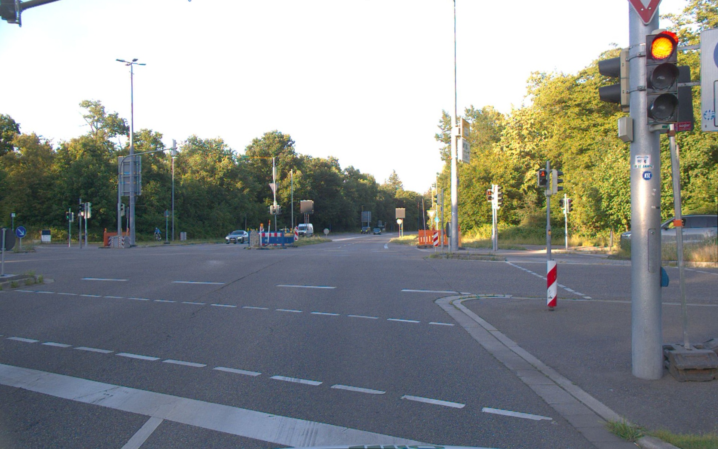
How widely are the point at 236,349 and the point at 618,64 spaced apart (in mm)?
5265

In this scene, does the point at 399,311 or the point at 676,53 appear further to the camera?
the point at 399,311

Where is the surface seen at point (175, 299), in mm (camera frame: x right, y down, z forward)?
(-3701, 1467, 11787)

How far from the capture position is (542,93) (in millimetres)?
65722

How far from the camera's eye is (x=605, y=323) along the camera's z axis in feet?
29.0

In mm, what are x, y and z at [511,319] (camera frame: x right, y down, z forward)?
(2251, 1440, 9274)

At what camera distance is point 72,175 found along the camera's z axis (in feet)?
213

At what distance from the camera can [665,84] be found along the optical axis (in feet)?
18.7

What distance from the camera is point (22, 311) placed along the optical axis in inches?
414

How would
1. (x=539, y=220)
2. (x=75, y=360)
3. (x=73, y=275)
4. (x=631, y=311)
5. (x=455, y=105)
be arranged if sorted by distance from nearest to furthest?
(x=75, y=360) → (x=631, y=311) → (x=73, y=275) → (x=455, y=105) → (x=539, y=220)

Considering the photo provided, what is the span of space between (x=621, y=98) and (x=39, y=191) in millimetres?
70465

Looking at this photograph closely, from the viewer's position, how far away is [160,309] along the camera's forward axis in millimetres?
10548

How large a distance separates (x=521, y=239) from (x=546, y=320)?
4010 cm

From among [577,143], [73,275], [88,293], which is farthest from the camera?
[577,143]

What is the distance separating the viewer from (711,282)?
13915 mm

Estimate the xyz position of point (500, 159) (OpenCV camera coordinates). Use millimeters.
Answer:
(14128, -6066, 63004)

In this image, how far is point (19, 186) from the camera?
64758 millimetres

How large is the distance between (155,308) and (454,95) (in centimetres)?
2635

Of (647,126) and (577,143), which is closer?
(647,126)

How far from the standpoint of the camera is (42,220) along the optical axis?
212 feet

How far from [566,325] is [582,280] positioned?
253 inches

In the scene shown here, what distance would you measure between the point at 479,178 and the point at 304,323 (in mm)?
54660
